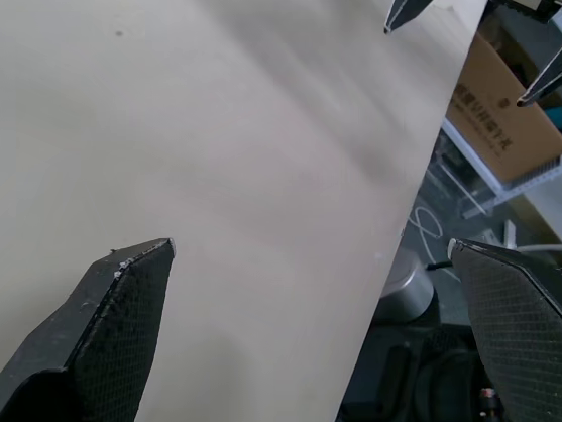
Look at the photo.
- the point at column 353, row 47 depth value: 9.8 inches.
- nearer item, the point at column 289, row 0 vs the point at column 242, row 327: The point at column 242, row 327.
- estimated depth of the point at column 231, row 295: 4.8 inches.
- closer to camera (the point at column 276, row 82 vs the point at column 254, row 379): The point at column 254, row 379.
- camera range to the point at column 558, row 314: 2.5 inches.
